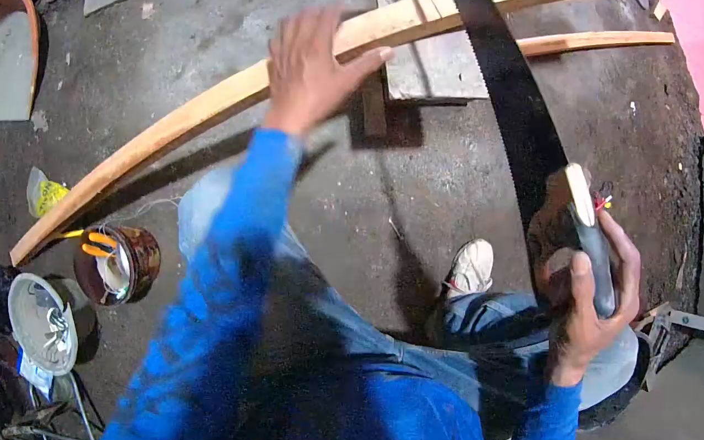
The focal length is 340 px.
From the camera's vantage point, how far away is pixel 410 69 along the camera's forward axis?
43.2 centimetres

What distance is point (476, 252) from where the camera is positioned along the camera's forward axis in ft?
2.362

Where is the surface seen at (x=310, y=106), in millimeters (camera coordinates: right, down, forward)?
(-43, -115, 333)

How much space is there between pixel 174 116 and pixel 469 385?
568 mm

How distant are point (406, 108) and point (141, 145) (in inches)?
20.79

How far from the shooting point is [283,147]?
1.093ft

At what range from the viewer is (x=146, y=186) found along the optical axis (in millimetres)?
620

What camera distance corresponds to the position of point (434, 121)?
0.731 metres

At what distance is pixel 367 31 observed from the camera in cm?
39.2

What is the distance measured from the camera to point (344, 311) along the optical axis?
487 millimetres

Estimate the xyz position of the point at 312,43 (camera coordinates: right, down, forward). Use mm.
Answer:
(-42, -183, 321)

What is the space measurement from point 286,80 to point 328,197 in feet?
1.349

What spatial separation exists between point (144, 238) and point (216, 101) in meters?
0.367

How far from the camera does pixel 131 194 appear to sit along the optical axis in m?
0.620

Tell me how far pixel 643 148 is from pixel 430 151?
796 millimetres

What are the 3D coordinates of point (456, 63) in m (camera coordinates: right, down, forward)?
(0.146, -0.222, 0.433)

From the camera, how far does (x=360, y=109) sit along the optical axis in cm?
69.0

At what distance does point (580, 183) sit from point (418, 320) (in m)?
0.600
